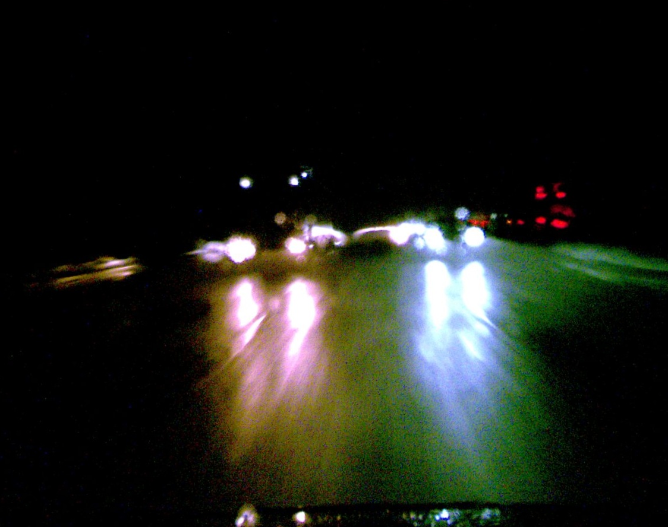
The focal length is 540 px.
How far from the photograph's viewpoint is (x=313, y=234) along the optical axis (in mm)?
23647

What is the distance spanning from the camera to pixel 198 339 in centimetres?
868

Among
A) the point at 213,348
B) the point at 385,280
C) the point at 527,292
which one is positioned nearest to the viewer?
the point at 213,348

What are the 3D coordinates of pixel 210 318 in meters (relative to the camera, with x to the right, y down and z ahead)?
(-2.35, 1.04, 10.51)

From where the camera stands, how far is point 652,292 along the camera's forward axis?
12.1 meters

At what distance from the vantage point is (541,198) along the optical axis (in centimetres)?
5948

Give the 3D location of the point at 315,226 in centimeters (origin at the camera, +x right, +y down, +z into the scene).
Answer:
(-80, -165, 2415)

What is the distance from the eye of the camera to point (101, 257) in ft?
69.2

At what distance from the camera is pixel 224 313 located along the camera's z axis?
1122cm

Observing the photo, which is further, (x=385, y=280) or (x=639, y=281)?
(x=385, y=280)

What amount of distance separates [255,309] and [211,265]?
12.5 metres

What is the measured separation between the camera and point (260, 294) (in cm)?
1424

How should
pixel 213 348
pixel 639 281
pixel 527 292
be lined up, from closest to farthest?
pixel 213 348, pixel 527 292, pixel 639 281

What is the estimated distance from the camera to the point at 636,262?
13457 millimetres

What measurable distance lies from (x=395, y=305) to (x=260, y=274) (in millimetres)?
10204

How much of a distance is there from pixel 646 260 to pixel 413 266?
30.7 ft

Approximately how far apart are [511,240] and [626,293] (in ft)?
50.5

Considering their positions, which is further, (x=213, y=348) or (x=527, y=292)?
(x=527, y=292)

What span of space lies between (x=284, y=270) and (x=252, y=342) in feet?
45.0

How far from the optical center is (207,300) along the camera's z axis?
13.4m

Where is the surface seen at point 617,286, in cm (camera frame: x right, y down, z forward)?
(696, 57, 1294)

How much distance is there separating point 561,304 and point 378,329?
411 centimetres

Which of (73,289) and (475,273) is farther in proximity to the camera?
(475,273)
